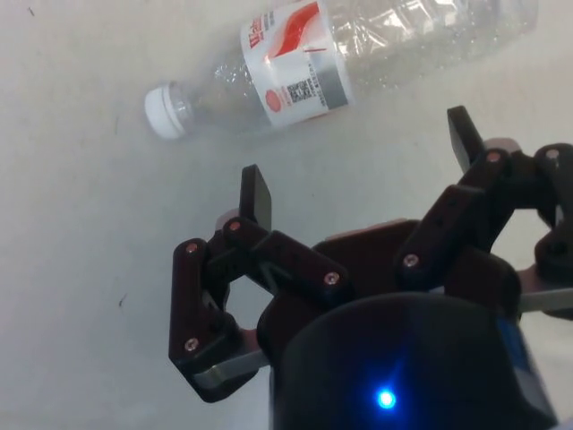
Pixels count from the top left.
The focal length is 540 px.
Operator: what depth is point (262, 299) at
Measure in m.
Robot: 0.486
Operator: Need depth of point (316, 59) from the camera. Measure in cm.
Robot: 29.1
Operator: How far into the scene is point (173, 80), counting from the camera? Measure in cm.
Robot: 36.0
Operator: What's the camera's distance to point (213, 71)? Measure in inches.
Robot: 12.1
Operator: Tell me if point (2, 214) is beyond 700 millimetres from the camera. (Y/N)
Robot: N
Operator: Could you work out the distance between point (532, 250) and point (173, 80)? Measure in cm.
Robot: 32.0
